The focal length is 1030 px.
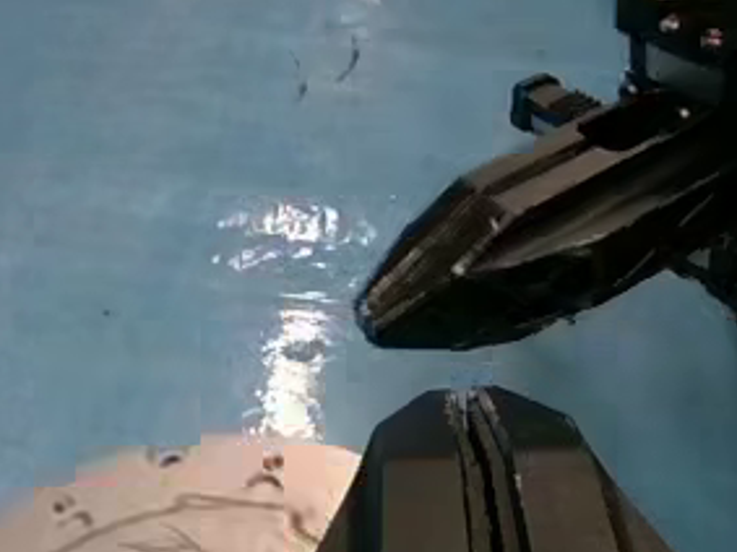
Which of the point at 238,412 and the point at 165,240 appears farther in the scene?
the point at 165,240

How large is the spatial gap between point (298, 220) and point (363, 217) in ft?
0.07

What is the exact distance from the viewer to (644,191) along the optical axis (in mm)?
181

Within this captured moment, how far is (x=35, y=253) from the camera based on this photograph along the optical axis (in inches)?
11.37

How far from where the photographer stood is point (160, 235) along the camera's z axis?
0.30m

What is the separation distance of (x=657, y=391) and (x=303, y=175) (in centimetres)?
13.3

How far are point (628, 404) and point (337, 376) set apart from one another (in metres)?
0.07

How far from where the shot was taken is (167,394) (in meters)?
0.25

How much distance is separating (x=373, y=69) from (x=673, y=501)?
22.0 cm

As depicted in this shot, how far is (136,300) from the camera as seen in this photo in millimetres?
279

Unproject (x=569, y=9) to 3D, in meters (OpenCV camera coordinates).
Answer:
(0.094, -0.124, 0.481)

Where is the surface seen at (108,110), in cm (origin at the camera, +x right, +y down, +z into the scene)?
(-8.9, -5.7, 35.5)

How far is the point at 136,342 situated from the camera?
0.867ft

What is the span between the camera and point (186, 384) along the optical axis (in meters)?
0.25

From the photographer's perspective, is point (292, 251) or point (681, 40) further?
point (292, 251)

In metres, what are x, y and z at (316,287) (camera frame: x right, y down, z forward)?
(-0.014, 0.004, 0.287)

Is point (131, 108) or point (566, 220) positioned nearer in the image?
point (566, 220)

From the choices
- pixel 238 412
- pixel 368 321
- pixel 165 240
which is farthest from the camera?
pixel 165 240

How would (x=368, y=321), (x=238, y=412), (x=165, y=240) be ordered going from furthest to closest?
(x=165, y=240) > (x=238, y=412) > (x=368, y=321)

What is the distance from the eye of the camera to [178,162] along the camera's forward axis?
335mm

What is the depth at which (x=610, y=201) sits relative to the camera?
7.06 inches

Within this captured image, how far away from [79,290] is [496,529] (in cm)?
22.2

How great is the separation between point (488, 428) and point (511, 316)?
0.09 m
